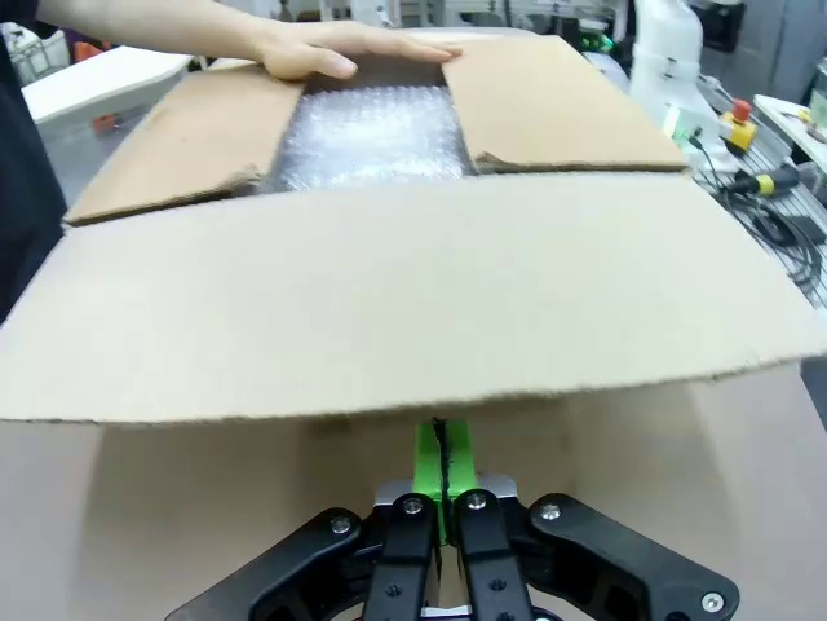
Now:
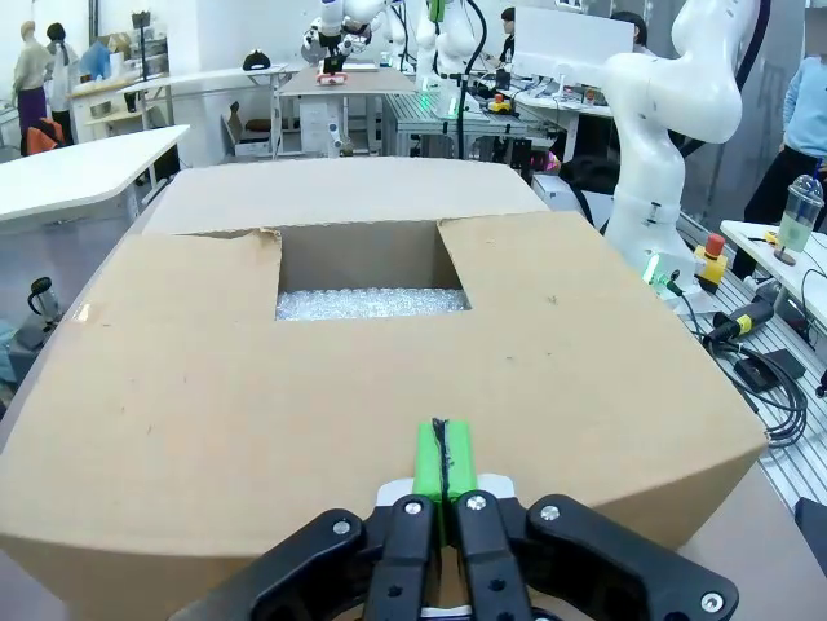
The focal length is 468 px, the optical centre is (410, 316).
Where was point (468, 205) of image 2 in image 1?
[465, 33]
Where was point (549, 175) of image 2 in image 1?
[600, 54]
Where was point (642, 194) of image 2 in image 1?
[659, 50]
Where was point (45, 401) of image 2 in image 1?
[116, 166]
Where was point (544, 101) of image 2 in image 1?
out of view
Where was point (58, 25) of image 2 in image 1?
out of view
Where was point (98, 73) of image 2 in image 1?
out of view
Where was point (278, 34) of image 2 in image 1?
out of view
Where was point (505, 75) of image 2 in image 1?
out of view
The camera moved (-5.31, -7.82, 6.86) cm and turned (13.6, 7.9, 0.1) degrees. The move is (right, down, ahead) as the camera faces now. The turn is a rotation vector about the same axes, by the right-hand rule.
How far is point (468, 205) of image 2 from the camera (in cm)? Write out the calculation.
Same point in image 1: (465, 33)
Lens distortion: too large to triangulate
Depth ≈ 37.4 cm
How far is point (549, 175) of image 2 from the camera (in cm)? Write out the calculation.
Same point in image 1: (600, 54)
Lens distortion: too large to triangulate
Depth ≈ 215.3 cm
